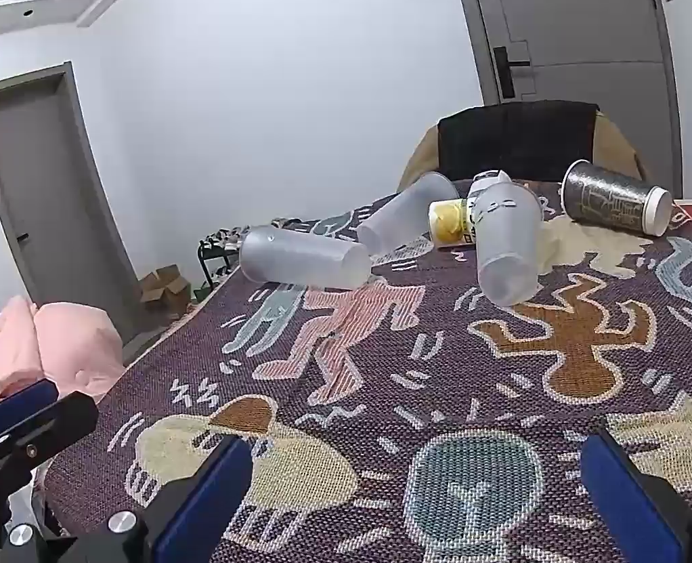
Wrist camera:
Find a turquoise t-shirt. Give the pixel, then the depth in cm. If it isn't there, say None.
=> None
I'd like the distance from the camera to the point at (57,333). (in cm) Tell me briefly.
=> Its depth is about 139.5 centimetres.
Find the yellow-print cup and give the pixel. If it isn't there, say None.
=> (450,221)
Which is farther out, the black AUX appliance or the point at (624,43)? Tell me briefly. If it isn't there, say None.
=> None
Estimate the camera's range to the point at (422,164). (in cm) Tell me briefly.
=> I'd estimate 80.5 centimetres.
